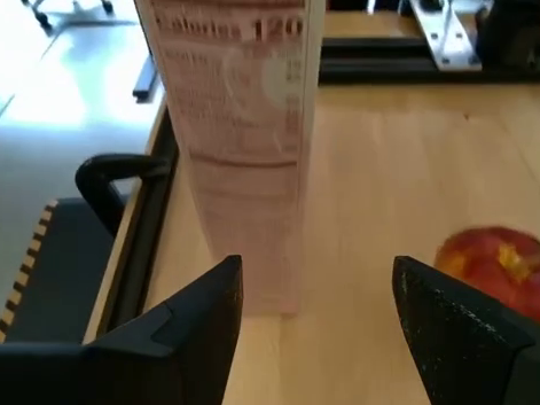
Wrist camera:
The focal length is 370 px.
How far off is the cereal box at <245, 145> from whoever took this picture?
12.8 centimetres
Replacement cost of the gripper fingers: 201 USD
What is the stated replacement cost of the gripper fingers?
201 USD
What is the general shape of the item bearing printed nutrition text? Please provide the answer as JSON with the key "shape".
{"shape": "rectangular"}
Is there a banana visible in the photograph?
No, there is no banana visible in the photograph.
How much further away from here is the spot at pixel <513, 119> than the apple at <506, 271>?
18.8 centimetres
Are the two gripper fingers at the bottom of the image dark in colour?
Yes, they are dark.
